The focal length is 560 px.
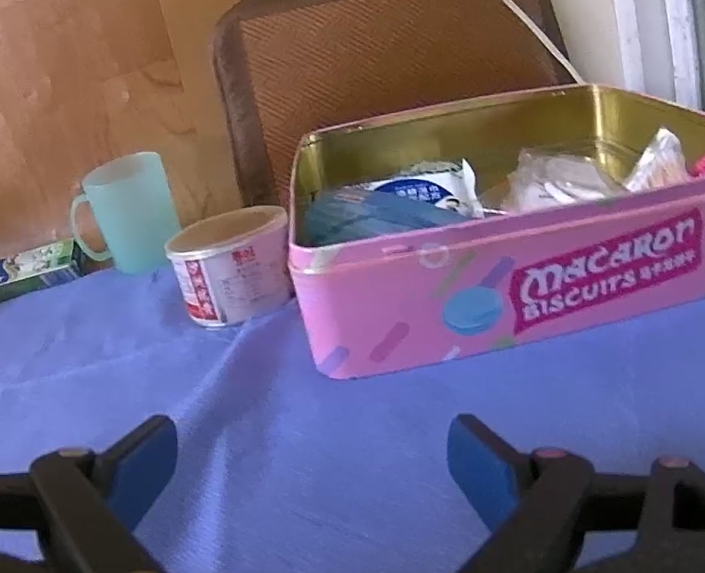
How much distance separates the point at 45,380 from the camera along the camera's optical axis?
338mm

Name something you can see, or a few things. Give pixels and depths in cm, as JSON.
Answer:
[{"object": "pink tin", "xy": [547, 289], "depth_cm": 26.1}]

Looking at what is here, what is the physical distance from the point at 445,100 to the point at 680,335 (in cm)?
38.0

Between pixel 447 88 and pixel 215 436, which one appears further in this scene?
pixel 447 88

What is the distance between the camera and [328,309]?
10.34 inches

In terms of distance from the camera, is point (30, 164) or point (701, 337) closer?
point (701, 337)

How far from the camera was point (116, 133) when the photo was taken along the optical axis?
56.0 cm

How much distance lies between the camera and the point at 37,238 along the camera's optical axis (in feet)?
1.937

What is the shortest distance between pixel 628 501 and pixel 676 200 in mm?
209

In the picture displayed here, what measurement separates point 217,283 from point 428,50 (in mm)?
343

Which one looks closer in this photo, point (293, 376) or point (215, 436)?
point (215, 436)

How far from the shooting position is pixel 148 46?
52.6 cm

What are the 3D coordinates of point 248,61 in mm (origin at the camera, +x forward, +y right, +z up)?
(525, -101, 223)

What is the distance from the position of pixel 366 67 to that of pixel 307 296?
1.153 feet

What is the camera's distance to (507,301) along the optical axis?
0.861ft

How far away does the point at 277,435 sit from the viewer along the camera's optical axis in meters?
0.250

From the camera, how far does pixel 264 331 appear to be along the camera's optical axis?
1.073 feet

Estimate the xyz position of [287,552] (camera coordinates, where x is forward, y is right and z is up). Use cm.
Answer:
(18.9, -2.2, -9.6)
